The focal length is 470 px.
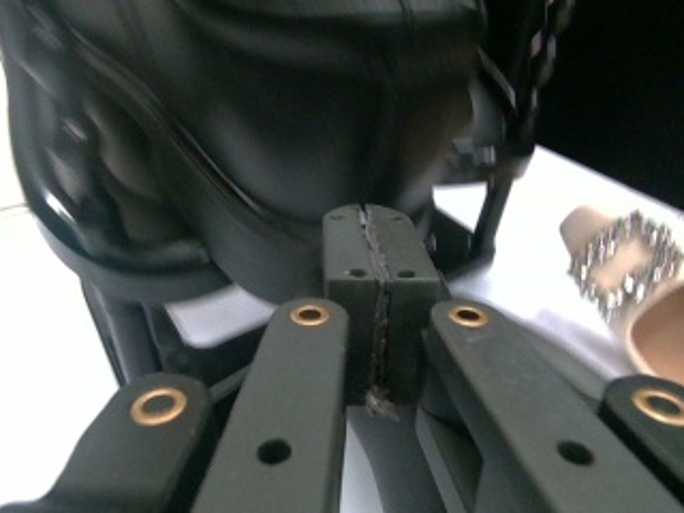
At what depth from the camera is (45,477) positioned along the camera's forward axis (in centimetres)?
20.5

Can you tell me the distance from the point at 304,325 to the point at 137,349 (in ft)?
0.513

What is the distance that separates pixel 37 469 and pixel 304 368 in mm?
213

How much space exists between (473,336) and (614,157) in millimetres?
706

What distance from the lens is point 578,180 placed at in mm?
480

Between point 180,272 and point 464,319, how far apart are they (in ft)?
0.407

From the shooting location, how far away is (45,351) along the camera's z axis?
0.260 m

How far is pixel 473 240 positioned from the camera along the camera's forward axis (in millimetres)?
353

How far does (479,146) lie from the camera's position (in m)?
0.267

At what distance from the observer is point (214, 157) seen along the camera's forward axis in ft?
0.494

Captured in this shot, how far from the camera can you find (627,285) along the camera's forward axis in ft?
0.837

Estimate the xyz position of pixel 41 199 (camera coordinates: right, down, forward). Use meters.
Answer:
(-0.112, -0.021, 0.169)

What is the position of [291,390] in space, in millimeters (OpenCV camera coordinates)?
(-7, 18, 61)

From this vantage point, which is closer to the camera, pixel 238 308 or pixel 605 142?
pixel 238 308

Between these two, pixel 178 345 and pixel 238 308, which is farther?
pixel 238 308

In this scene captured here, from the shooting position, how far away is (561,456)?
0.177ft

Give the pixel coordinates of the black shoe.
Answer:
(240, 129)

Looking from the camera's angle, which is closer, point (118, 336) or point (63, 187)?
point (63, 187)
